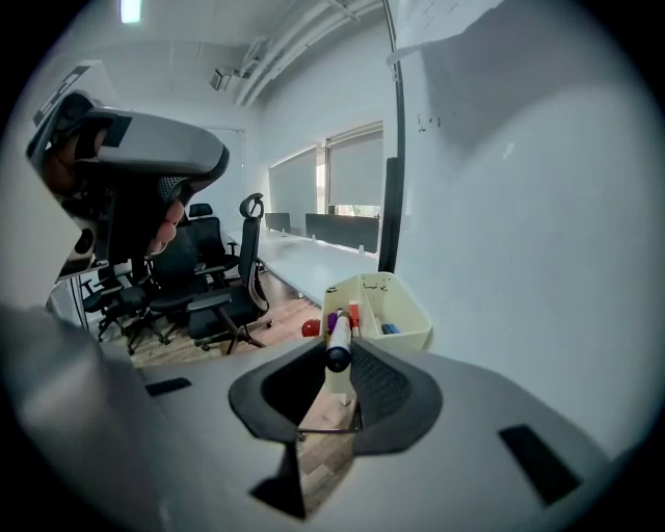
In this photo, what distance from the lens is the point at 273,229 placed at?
2086mm

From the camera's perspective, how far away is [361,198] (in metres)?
1.315

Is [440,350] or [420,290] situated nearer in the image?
[440,350]

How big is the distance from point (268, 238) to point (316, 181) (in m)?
0.814

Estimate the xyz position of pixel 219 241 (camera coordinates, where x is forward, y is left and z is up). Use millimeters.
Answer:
(1917, 1679, 301)

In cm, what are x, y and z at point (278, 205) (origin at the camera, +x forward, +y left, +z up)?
(223.1, 89.6, 87.9)

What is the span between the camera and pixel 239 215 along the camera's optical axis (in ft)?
7.047

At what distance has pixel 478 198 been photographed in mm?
79

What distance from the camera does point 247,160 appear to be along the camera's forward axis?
198.0 cm

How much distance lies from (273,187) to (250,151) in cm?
72.3

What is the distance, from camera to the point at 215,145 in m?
0.064

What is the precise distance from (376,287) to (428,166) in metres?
0.175

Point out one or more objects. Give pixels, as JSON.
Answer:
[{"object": "holder", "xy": [400, 311]}]

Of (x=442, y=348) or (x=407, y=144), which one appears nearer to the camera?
(x=442, y=348)

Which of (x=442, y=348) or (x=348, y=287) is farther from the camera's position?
(x=348, y=287)

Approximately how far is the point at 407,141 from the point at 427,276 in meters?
0.169

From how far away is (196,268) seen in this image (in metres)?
1.044

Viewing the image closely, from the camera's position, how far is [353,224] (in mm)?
1135
